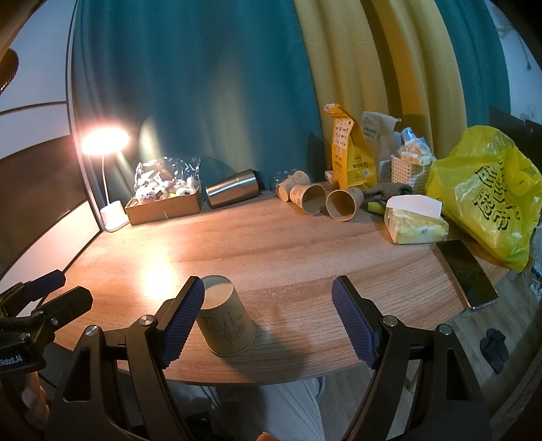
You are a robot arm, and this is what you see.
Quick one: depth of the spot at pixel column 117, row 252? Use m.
0.453
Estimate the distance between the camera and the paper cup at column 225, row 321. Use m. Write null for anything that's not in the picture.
0.200
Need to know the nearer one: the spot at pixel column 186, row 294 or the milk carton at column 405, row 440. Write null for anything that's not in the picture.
null
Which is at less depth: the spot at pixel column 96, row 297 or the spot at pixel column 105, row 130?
spot at pixel column 96, row 297
